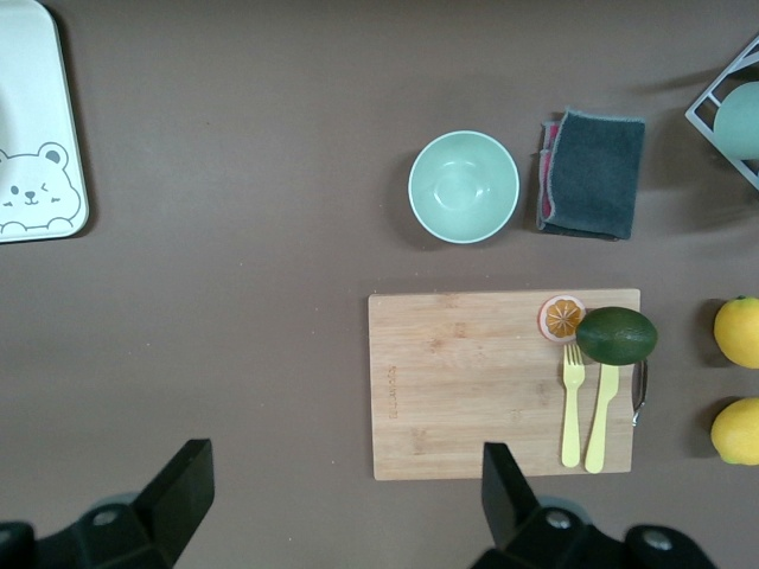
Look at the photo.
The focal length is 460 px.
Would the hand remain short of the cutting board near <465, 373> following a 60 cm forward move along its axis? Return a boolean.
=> False
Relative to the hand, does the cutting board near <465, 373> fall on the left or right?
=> Relative to the end effector, the cutting board near <465, 373> falls on the right.
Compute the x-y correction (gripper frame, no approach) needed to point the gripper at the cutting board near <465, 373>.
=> Aligning the claw with the cutting board near <465, 373> in the gripper's frame takes 11.6 cm to the right and 9.3 cm down.
